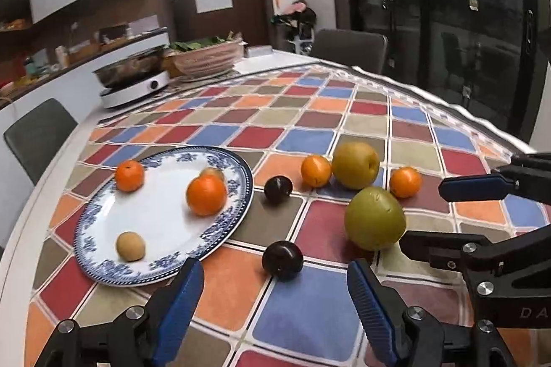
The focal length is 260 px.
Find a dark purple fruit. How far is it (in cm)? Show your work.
Pixel: (281, 260)
Endpoints: (266, 249), (300, 270)
Apparent size = √((300 - 266)² + (270 - 249)²) = 40 px
True size ≈ 2.9 cm
Distance from the camera = focal length × true size / apparent size = 260 × 2.9 / 40 = 18.9 cm
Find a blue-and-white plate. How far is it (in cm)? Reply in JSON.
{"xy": [157, 212], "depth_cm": 26.0}
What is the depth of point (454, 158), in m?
0.288
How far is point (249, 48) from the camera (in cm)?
99.2
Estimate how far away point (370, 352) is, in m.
0.135
